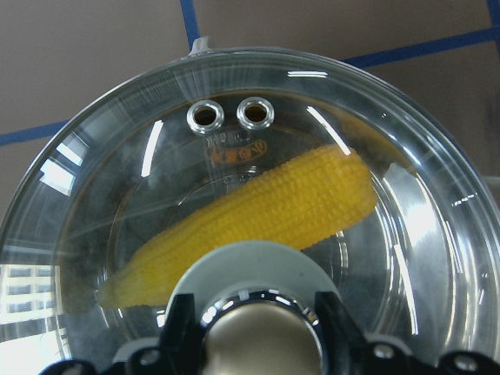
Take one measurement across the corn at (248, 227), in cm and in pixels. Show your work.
Physical size ≈ 17.0 cm
Edges: (99, 301), (368, 169)
Size in the image = √((368 − 99)² + (301 − 169)²) = 300 px
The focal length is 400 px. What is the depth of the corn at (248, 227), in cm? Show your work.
Depth = focal length × physical size / size in the image = 400 × 17.0 / 300 = 22.7 cm
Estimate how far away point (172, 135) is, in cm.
22.9
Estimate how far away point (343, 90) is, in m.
0.193
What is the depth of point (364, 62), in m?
0.318
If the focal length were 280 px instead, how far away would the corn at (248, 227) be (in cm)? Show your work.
Depth = focal length × physical size / size in the image = 280 × 17.0 / 300 = 15.9 cm
